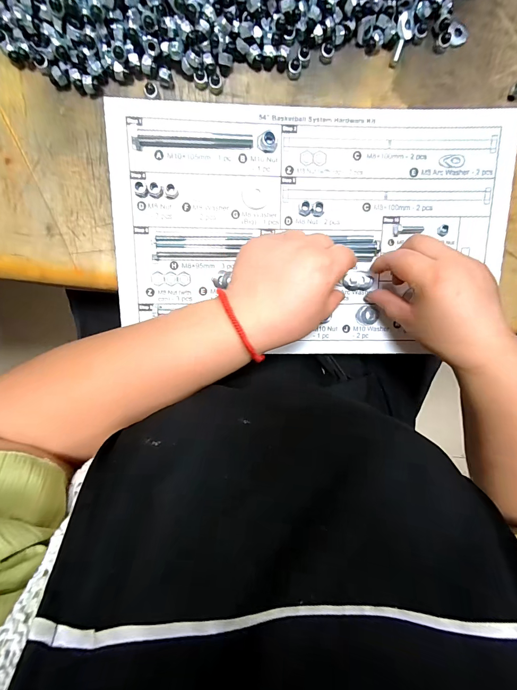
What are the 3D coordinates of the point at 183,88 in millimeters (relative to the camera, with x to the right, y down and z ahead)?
(-70, -241, 287)

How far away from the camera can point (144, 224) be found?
300 mm

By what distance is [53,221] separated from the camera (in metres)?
0.302

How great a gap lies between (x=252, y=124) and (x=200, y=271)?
0.147 m

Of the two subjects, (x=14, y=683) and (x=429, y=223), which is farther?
(x=429, y=223)

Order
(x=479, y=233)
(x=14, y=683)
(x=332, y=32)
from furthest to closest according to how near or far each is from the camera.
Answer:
(x=479, y=233) > (x=332, y=32) > (x=14, y=683)

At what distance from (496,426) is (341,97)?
335 millimetres

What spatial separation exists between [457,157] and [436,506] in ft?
1.061

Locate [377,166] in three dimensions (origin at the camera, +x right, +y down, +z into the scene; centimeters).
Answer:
(11.9, -17.9, 30.7)

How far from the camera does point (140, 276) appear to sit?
309mm

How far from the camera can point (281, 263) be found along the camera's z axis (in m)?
0.227

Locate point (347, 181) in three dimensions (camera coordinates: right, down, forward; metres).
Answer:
(0.090, -0.166, 0.309)

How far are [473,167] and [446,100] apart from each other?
0.234 ft

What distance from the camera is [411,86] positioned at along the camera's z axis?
0.302 meters

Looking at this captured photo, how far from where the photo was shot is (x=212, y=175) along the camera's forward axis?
0.981 ft

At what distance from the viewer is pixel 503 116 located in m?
0.300

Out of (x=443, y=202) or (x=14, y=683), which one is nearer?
(x=14, y=683)

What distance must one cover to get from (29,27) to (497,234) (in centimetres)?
46.9

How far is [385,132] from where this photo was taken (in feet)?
0.989

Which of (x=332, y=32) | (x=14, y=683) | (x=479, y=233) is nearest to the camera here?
(x=14, y=683)

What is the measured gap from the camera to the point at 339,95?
29.9cm

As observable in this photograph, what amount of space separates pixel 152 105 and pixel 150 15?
0.062 m
